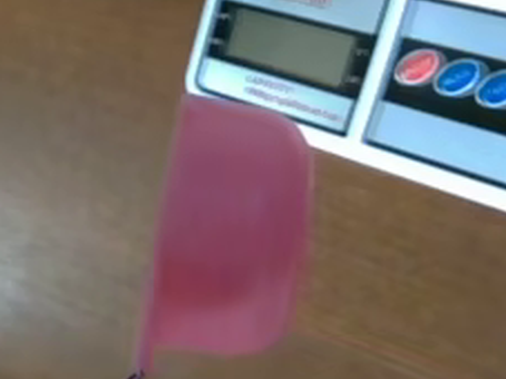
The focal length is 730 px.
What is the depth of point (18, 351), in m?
0.357
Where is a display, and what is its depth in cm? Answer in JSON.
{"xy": [279, 43], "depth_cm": 28.5}
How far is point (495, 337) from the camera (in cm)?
25.4
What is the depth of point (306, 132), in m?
0.280
